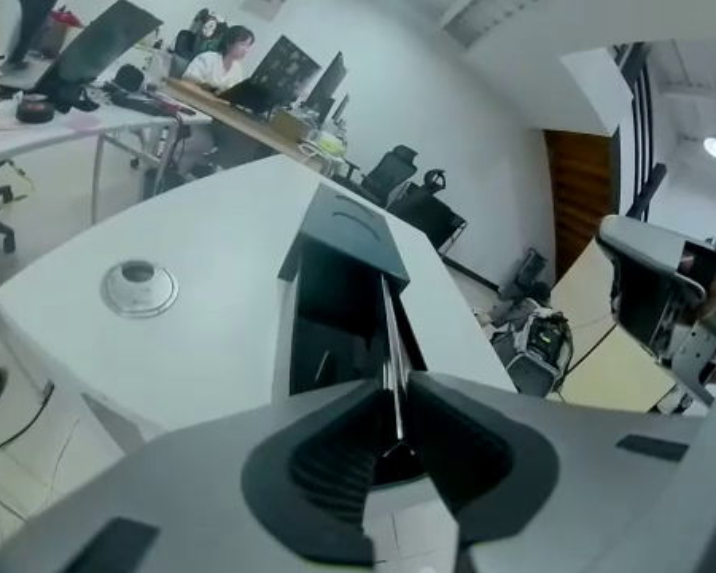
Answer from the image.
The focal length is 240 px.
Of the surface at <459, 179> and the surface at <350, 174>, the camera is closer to the surface at <350, 174>.
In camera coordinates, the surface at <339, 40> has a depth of 6.9 feet.
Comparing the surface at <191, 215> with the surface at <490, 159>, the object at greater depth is the surface at <490, 159>.
